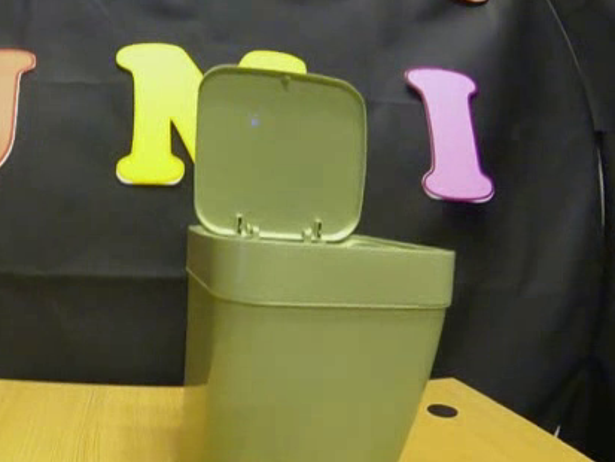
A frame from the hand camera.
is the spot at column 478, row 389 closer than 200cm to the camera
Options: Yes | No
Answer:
Yes
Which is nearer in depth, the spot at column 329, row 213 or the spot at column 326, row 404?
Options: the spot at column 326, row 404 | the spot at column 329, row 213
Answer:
the spot at column 326, row 404
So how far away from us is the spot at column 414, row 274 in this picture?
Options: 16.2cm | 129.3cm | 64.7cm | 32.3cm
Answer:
32.3cm
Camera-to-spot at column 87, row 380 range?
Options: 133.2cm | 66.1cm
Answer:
66.1cm
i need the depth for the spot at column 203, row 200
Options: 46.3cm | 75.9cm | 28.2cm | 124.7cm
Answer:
46.3cm
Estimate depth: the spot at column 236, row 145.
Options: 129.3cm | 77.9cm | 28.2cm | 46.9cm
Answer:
46.9cm
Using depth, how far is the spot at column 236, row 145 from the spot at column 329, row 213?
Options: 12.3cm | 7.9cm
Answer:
12.3cm
